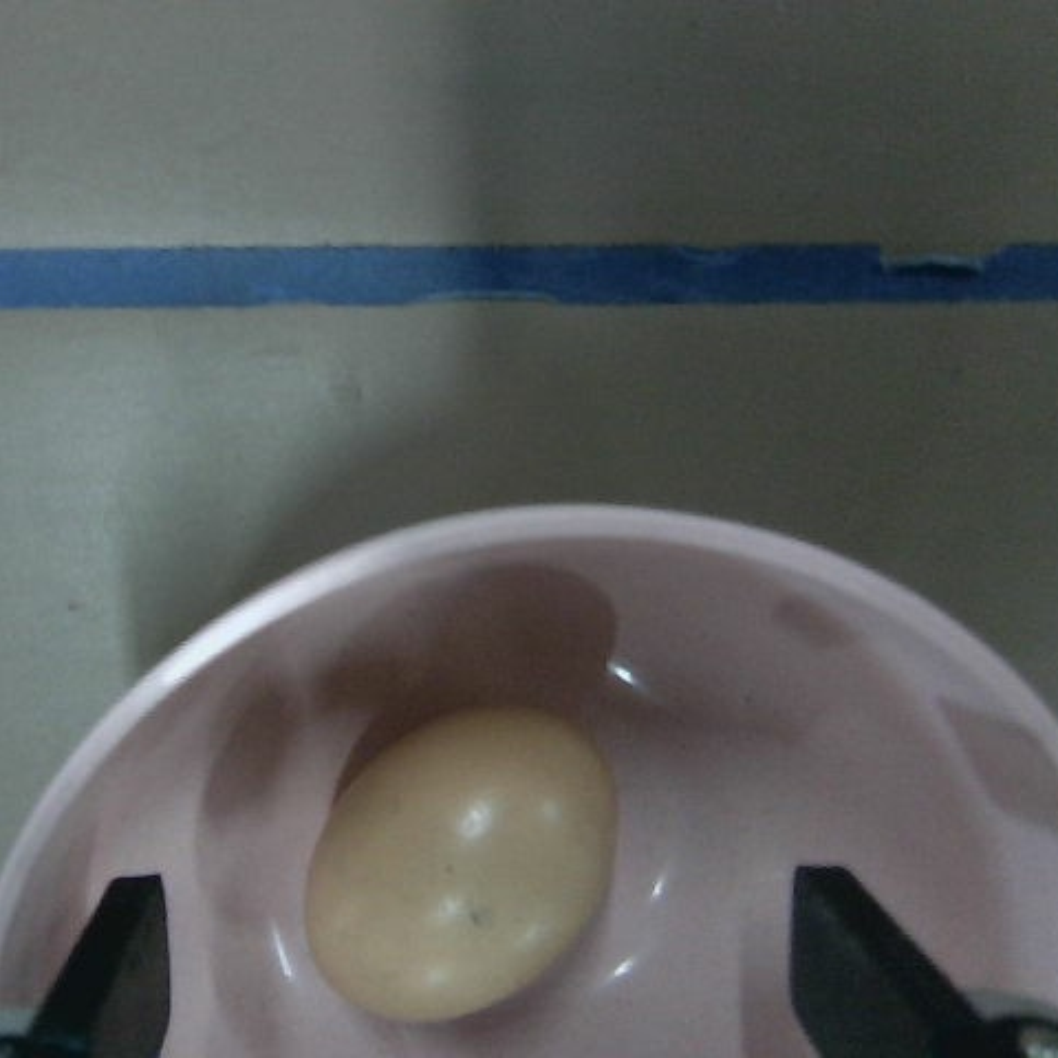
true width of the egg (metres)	0.059
